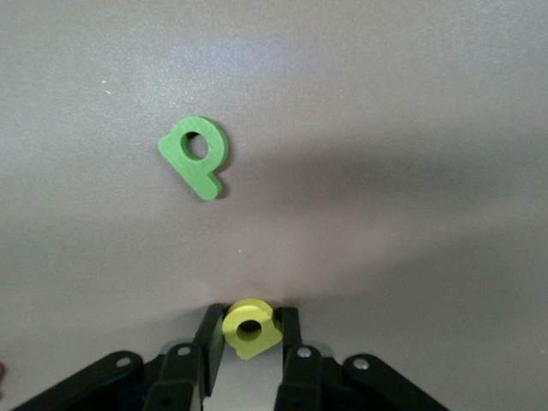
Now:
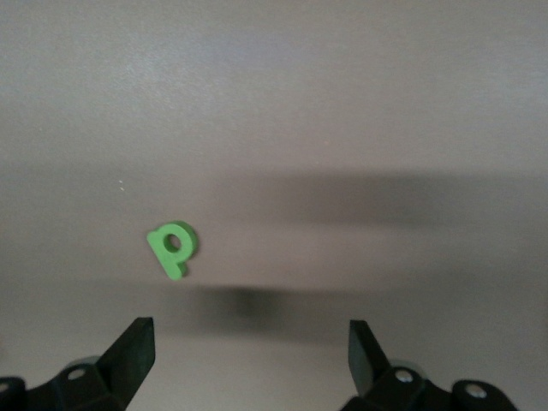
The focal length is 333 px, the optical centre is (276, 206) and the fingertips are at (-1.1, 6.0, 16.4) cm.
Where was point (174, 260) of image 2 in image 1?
[203, 171]
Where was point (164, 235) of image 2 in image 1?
[182, 137]
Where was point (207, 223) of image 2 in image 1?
[235, 114]
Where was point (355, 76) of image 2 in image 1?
out of view
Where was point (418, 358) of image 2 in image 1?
out of view
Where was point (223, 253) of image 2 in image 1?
[267, 148]
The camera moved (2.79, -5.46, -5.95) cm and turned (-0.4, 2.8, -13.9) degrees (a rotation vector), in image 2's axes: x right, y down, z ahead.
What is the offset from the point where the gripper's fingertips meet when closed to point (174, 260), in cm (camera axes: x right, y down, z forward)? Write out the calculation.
In image 1: (203, 171)
Lens distortion: small
With the camera's turn undone = (203, 171) rotated by (0.4, -2.8, 13.9) degrees = (197, 150)
Disparity in y = 150 − 260 = -110 px
Pixels from centre = 150 − 206 = -56 px
Depth = (focal length × move down − pixels from centre × move ahead) ÷ disparity = (333 × (-5.46) − (-56) × (-5.95)) ÷ (-110) = (-1818.18 − 333.2) ÷ (-110) = -2151.38 ÷ (-110) = 19.6 cm
Right of the camera = (x − centre x) × depth ÷ focal length = (174 − 276) × 19.6 ÷ 333 = -6.0 cm
Down from the camera = (y − centre y) × depth ÷ focal length = (260 − 206) × 19.6 ÷ 333 = 3.2 cm
From the fingertips = (right, down, depth) − fingertips = (-6.0, 3.2, 19.6) − (-1.1, 6.0, 16.4) = (-4.9, -2.8, 3.2) cm
Would closing now pinch that exact spot? no
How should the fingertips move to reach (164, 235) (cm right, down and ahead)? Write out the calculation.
In image 1: (182, 137)
Lens distortion: small
With the camera's turn undone = (182, 137) rotated by (0.4, -2.8, 13.9) degrees = (184, 111)
Disparity in y = 111 − 235 = -124 px
Pixels from centre = 111 − 206 = -95 px
Depth = (focal length × move down − pixels from centre × move ahead) ÷ disparity = (333 × (-5.46) − (-95) × (-5.95)) ÷ (-124) = (-1818.18 − 565.25) ÷ (-124) = -2383.43 ÷ (-124) = 19.2 cm
Right of the camera = (x − centre x) × depth ÷ focal length = (164 − 276) × 19.2 ÷ 333 = -6.5 cm
Down from the camera = (y − centre y) × depth ÷ focal length = (235 − 206) × 19.2 ÷ 333 = 1.7 cm
From the fingertips = (right, down, depth) − fingertips = (-6.5, 1.7, 19.2) − (-1.1, 6.0, 16.4) = (-5.4, -4.3, 2.8) cm
Would closing now pinch that exact spot? no
